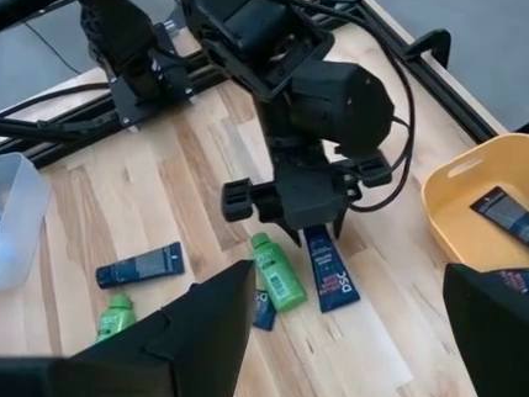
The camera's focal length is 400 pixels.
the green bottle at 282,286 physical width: 34 millimetres
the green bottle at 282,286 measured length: 101 millimetres
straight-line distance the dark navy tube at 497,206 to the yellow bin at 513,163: 52 millimetres
